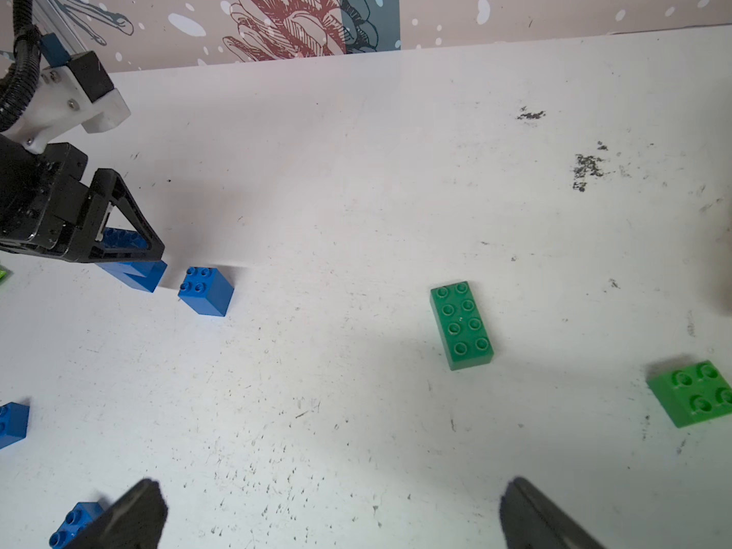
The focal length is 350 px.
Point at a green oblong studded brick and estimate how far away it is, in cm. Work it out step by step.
Position in the image: (466, 340)
Edge pixels: (450, 284), (473, 366)
Span in pixels = sqrt((473 - 450)**2 + (366 - 284)**2) = 85 px
Real span ~ 6.6 cm
Distance from the camera = focal length * real span / span in pixels = 350 * 6.6 / 85 = 27.2 cm
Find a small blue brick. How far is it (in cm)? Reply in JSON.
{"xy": [1, 423], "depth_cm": 32.9}
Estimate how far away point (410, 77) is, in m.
0.471
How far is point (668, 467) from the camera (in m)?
0.225
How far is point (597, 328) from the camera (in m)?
0.274
